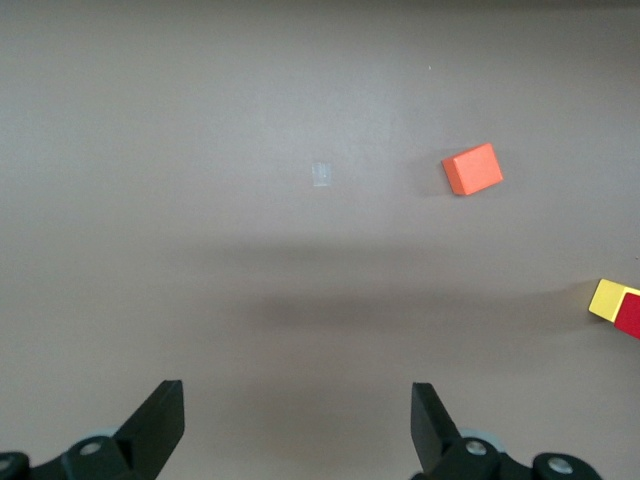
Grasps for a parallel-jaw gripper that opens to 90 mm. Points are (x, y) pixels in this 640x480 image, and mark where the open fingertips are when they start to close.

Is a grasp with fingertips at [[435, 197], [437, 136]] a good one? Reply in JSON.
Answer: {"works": false, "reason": "slips"}

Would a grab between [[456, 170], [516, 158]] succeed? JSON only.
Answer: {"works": false, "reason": "finger_hits_object"}

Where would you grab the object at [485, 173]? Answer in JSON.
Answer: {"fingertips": [[464, 199], [472, 138]]}

